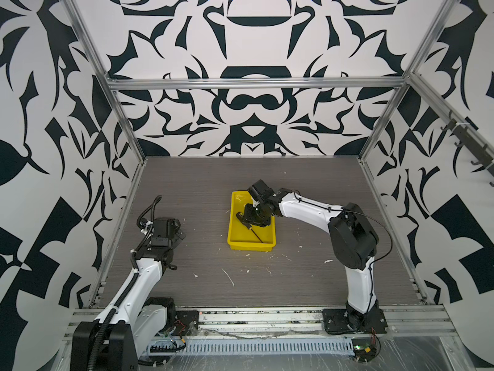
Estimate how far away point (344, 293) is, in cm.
81.3
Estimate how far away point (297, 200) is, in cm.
65.0
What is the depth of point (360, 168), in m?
1.226
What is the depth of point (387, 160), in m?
1.085
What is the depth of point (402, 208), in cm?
96.6
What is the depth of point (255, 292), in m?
0.823
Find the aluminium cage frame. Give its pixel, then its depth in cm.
(475, 137), 65.9 cm
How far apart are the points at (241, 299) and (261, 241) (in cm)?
21.2
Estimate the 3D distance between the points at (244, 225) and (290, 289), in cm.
28.7
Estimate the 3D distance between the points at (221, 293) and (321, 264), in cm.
38.5
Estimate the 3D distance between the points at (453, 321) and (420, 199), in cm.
40.5
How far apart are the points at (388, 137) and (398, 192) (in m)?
0.261
